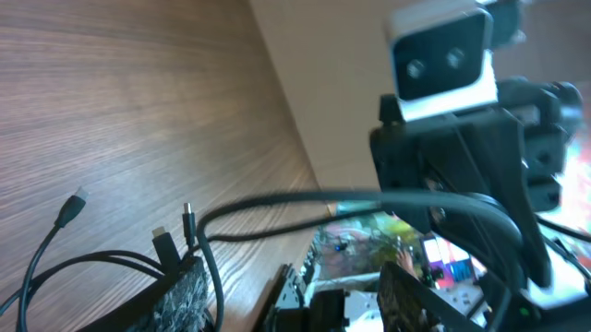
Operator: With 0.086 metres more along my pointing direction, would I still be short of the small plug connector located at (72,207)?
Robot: Yes.
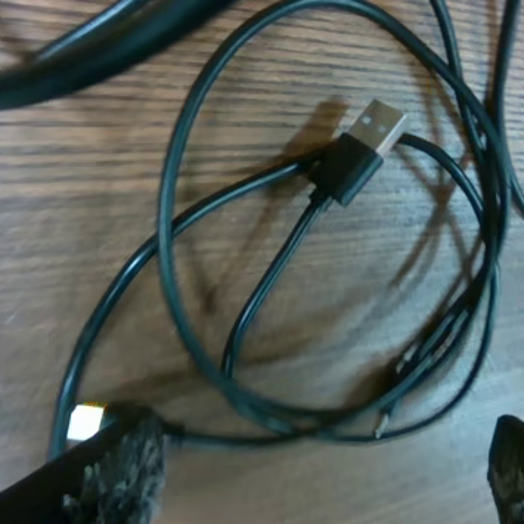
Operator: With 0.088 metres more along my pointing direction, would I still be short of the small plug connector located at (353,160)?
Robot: No.
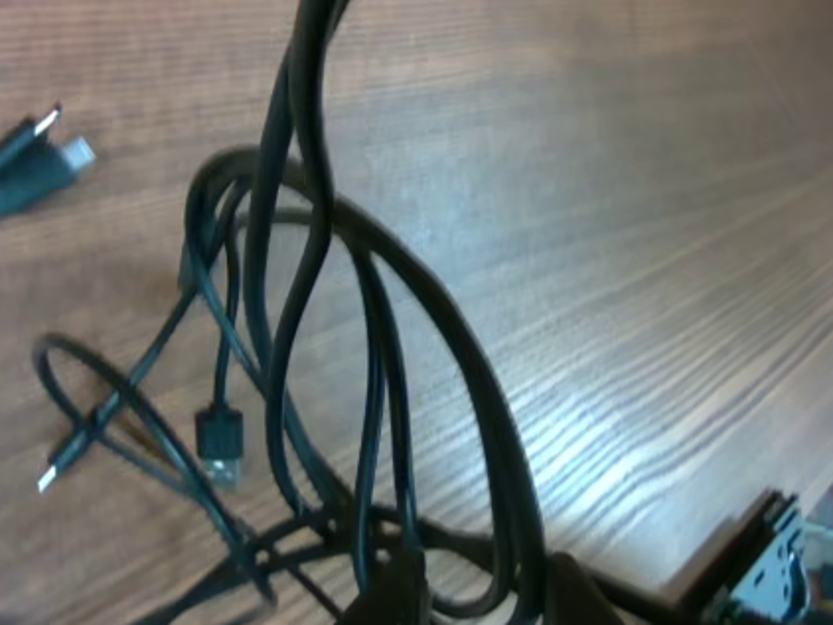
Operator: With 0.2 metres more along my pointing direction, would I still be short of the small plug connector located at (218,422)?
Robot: No.
